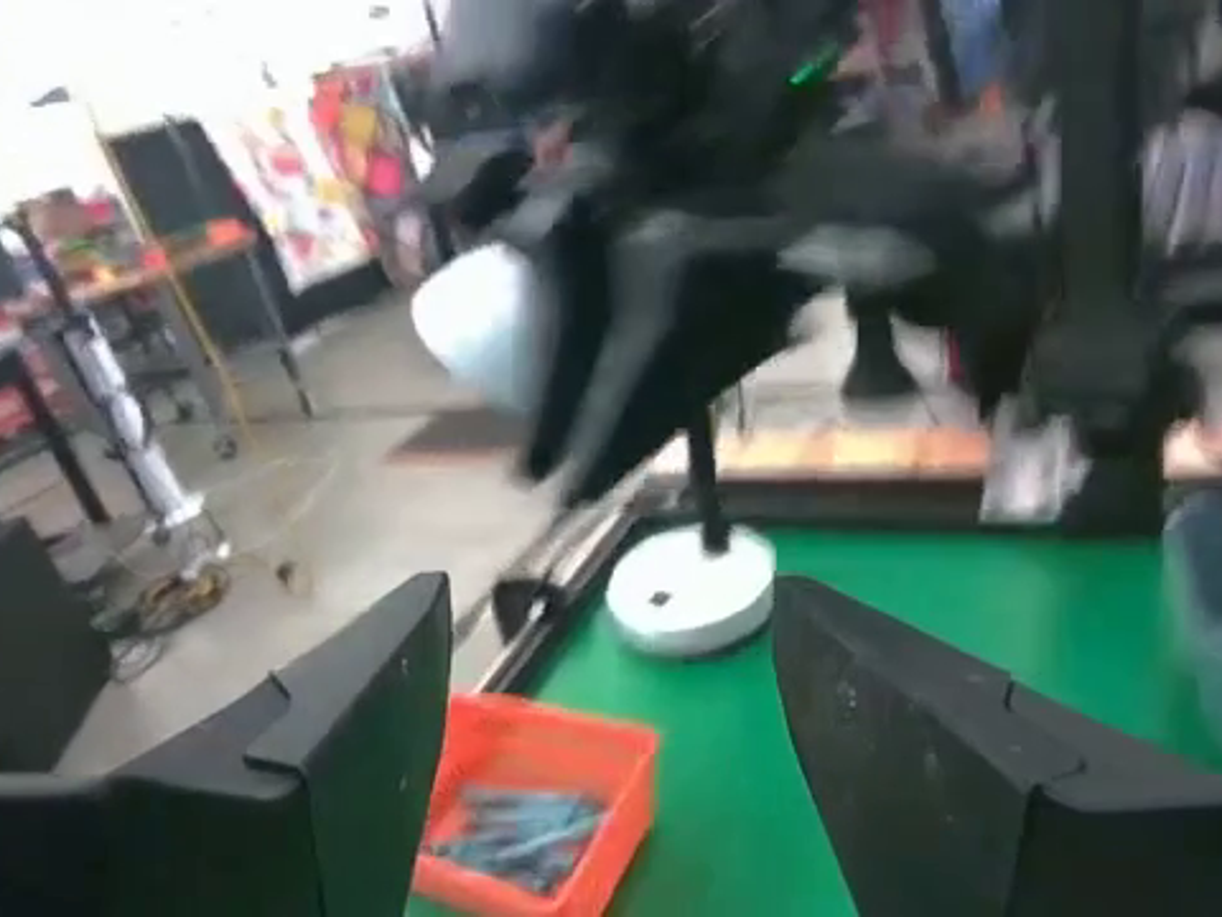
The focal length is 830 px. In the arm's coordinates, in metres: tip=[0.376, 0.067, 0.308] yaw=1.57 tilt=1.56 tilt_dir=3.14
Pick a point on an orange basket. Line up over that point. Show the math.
Orange basket: at (518, 747)
Where the gripper would land: below the picture
Error right in the picture ~ -0.091 m
Error up in the picture ~ 0.316 m
Picture right, in the arm's axes = (cos(yaw), sin(yaw)) = (cos(1.57), sin(1.57)) = (0.001, 1.000)
Picture up, in the arm's axes = (-sin(yaw), cos(yaw)) = (-1.000, 0.001)
Move = error right * picture right + error up * picture up = -0.091 * (0.001, 1.000) + 0.316 * (-1.000, 0.001) = (-0.316, -0.091) m
New position = tip + move = (0.376, 0.067) + (-0.316, -0.091) = (0.060, -0.024) m
Length of the move = sqrt((-0.316)**2 + (-0.091)**2) = 0.329 m
Lined up already (within 0.02 m)? 0.329 >= 0.02, so no
